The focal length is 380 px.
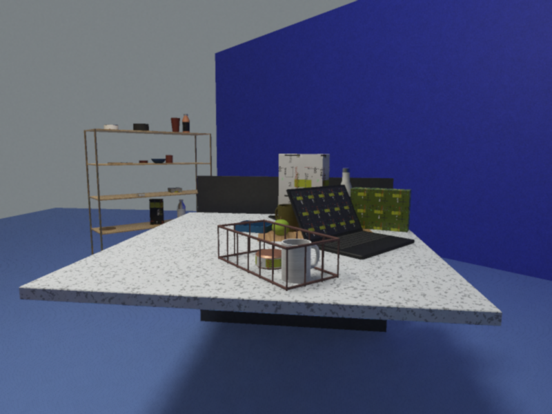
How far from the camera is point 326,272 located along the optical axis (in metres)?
0.935

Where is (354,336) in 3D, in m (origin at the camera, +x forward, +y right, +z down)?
(1.976, 0.403, 0.666)

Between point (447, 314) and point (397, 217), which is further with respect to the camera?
point (397, 217)

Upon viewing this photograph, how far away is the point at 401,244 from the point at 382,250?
0.358 feet

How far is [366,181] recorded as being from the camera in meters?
1.932

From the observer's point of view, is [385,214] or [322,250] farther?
[385,214]

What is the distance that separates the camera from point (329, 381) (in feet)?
5.185

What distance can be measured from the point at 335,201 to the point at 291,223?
18.4 cm

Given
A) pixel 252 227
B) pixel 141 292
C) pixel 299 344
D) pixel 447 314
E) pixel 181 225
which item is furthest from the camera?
pixel 299 344

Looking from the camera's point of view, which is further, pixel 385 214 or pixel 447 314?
pixel 385 214

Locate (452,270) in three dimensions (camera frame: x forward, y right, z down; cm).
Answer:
(97.4, 44.7, 16.0)

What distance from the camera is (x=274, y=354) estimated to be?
5.891 ft

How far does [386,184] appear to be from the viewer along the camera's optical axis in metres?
1.922

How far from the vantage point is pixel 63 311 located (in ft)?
7.437

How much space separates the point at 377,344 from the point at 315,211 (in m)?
0.971

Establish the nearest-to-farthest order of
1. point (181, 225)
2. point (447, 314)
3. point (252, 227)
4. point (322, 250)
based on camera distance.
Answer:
point (447, 314), point (322, 250), point (252, 227), point (181, 225)

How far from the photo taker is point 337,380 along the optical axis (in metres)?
1.590

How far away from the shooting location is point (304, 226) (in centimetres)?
122.3

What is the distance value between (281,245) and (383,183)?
123.8cm

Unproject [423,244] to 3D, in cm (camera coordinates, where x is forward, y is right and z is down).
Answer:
(124.8, 47.9, 12.2)

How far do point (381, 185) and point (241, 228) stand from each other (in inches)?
33.26

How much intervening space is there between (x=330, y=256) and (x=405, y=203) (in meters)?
0.488

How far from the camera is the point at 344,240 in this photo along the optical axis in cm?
124.2
